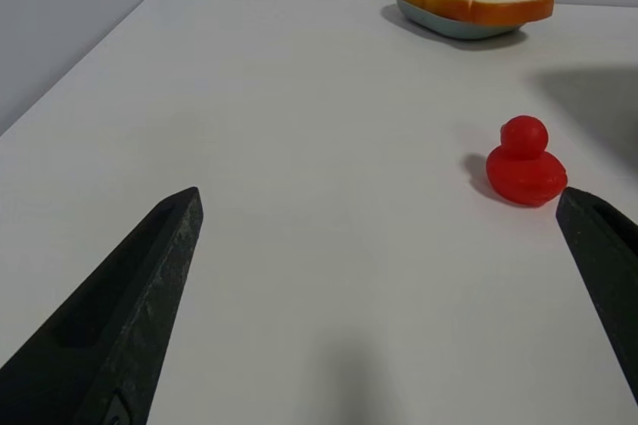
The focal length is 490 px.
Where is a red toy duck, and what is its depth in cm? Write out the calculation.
Location: (524, 162)
Edge pixels: (503, 125), (540, 206)
Span in the image = √((540 - 503)² + (206 - 125)²) = 89 px
Actual span ≈ 5.4 cm
Distance = focal length · actual span / span in the image = 490 · 5.4 / 89 = 29.7 cm
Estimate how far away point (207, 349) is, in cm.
22.6
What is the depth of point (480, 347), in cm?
22.9
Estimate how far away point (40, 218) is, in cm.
28.7
